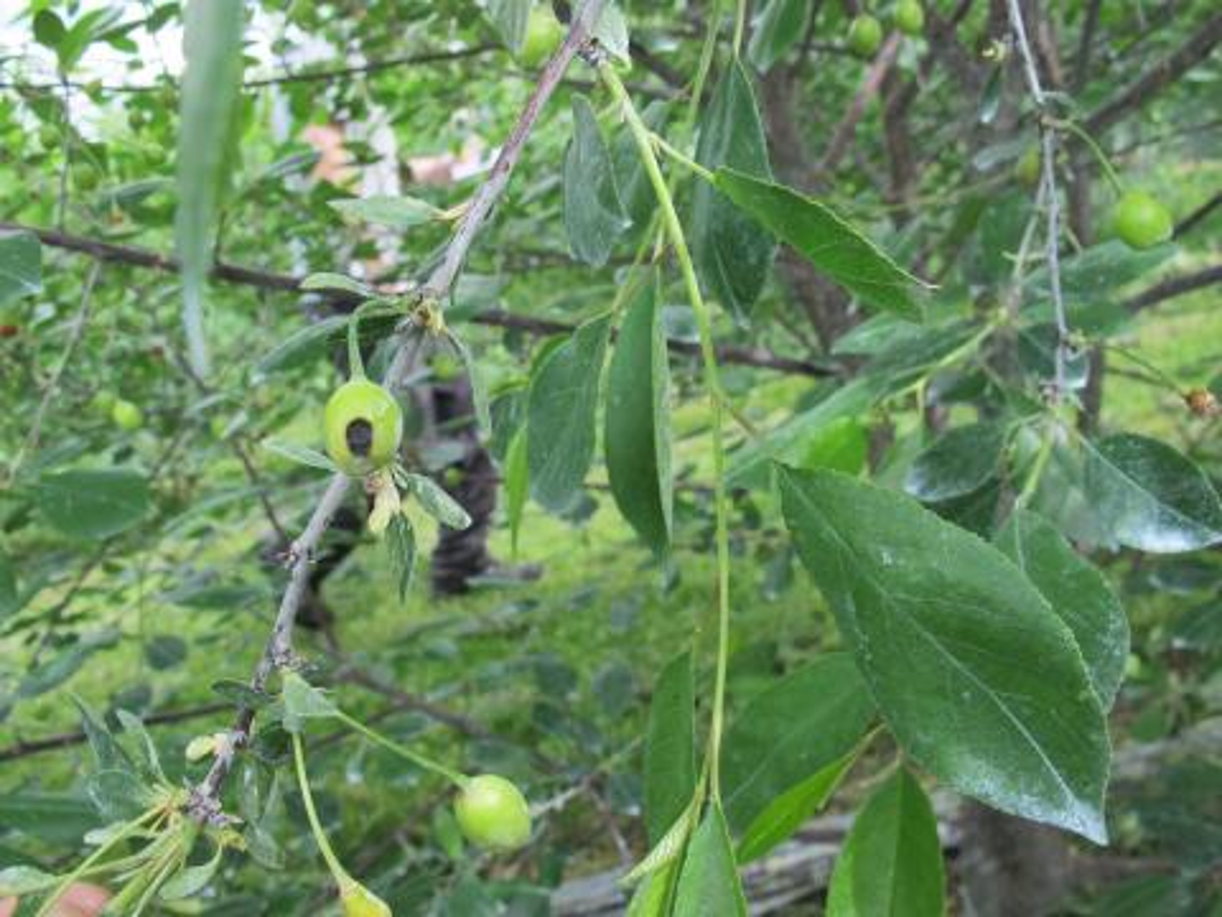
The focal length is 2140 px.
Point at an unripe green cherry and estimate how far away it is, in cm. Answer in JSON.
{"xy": [362, 426], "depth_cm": 28.3}
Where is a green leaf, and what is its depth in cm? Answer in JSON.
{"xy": [955, 650], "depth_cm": 28.2}
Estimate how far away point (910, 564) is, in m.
0.288
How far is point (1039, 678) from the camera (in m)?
0.278
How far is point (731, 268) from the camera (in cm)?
35.4
